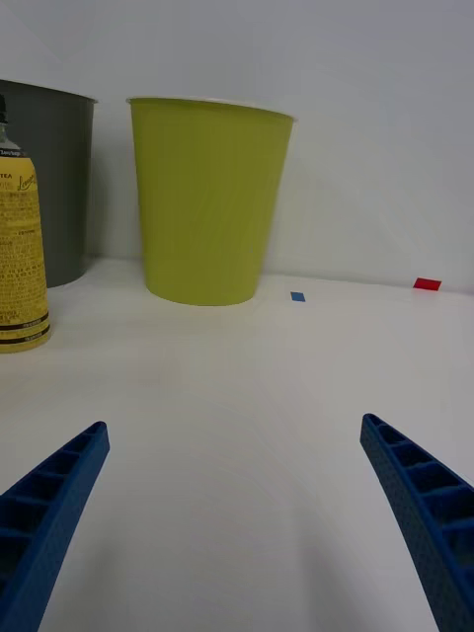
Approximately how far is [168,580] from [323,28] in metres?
0.634

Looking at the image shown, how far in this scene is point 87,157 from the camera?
1.628 ft

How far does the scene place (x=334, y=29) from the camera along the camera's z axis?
51.9 centimetres

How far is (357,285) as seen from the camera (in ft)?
2.122

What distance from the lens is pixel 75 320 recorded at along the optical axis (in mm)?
419

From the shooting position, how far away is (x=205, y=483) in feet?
0.765

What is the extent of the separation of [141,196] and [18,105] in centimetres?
15.2

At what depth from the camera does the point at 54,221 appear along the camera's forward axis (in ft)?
1.551

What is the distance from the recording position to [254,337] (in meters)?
0.427

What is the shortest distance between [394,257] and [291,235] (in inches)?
7.05

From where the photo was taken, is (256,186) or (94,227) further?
(94,227)

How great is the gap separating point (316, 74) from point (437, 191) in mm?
259

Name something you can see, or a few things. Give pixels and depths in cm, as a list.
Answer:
- gray bin (48,177): 44.5 cm
- yellow bottle (21,258): 31.8 cm
- light green bin (209,197): 43.5 cm

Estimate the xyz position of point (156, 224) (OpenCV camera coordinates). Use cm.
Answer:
(-9.5, -11.1, 46.7)

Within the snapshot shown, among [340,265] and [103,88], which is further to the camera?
[340,265]

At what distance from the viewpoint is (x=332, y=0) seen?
19.93 inches

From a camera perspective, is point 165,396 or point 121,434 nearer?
point 121,434

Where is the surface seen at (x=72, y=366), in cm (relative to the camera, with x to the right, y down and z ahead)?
(-14.2, 4.4, 33.6)
